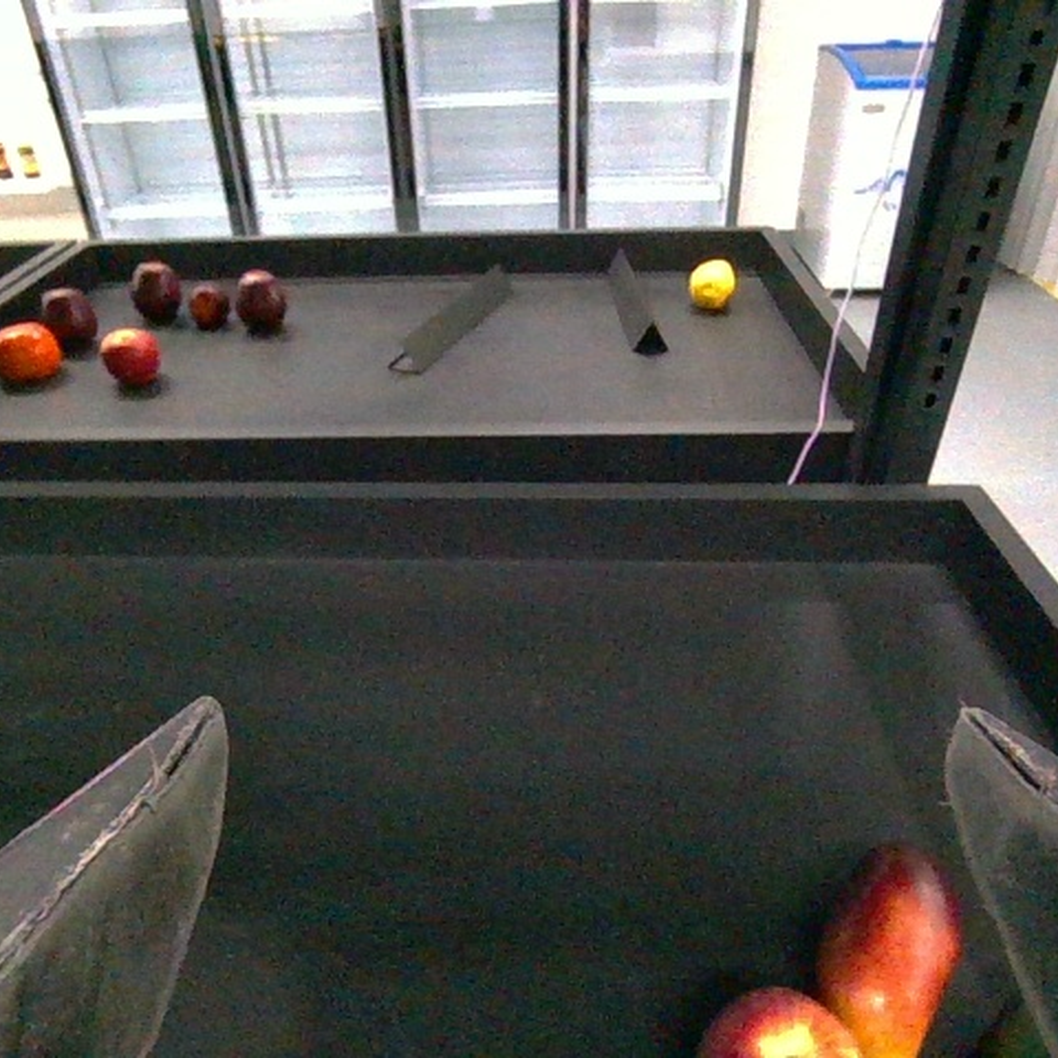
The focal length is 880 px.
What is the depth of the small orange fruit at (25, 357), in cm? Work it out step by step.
True span ≈ 7.6 cm
Edge pixels: (19, 325), (30, 382)
Span in pixels = √((30 − 19)² + (382 − 325)²) = 58 px
Distance from the camera = focal length × true span / span in pixels = 880 × 7.6 / 58 = 115.3 cm
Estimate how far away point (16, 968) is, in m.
0.063
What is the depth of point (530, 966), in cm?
49.7
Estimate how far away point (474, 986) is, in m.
0.488
